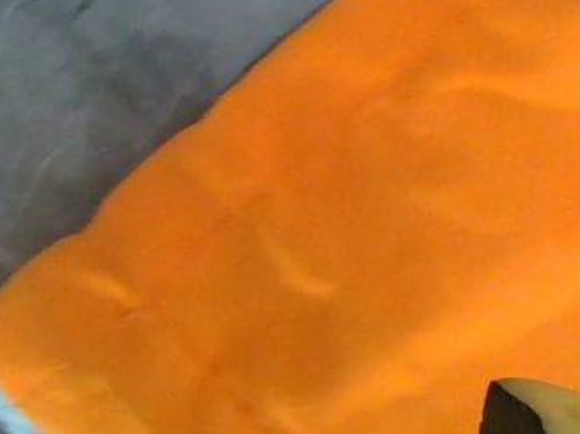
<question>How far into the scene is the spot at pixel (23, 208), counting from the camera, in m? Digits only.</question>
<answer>0.140</answer>
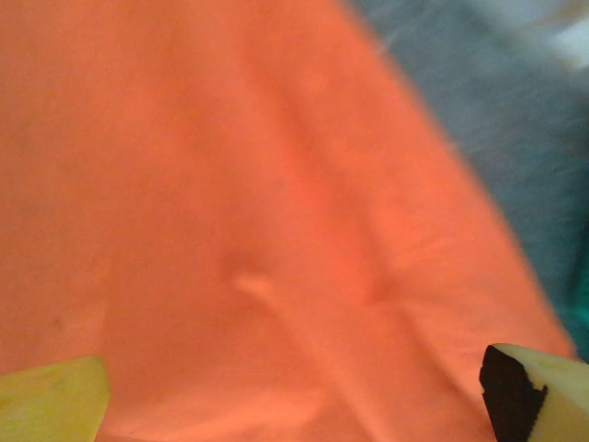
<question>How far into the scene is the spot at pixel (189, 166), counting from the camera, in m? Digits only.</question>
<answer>0.198</answer>
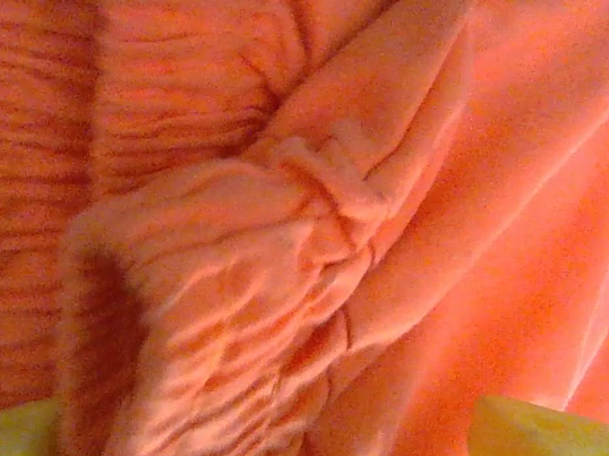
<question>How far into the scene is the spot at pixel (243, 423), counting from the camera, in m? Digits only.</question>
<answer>0.075</answer>
